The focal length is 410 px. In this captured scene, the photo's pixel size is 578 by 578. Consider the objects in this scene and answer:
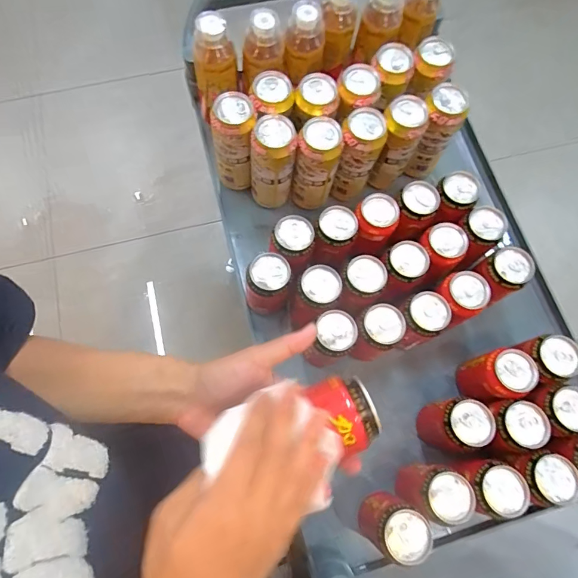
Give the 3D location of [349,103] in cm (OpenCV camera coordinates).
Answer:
(9.0, -27.6, 60.5)

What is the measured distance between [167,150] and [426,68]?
52.67 inches

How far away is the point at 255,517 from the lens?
277mm

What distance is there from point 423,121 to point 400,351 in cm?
34.5

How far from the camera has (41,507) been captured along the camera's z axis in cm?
27.3

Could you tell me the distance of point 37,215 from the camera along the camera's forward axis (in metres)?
1.686

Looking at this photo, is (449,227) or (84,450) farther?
(449,227)

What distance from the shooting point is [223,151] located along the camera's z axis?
23.67 inches

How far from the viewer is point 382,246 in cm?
63.3

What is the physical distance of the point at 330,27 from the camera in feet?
2.128

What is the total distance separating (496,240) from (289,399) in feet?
1.387

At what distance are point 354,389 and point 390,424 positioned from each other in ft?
0.952

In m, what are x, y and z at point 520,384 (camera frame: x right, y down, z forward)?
(0.296, 0.122, 0.522)

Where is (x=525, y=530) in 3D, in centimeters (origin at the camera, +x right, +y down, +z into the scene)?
(46.7, 47.8, 80.8)

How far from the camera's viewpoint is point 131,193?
174.3 cm

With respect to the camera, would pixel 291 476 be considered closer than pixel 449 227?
Yes

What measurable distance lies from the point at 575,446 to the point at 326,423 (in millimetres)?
382

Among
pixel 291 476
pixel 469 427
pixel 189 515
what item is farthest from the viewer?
pixel 469 427

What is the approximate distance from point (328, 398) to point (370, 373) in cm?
30.1

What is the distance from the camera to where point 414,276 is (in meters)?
0.562

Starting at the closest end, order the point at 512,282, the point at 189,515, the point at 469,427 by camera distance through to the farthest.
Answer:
the point at 189,515 < the point at 469,427 < the point at 512,282

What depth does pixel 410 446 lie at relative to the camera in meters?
0.593

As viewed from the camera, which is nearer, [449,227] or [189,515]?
[189,515]
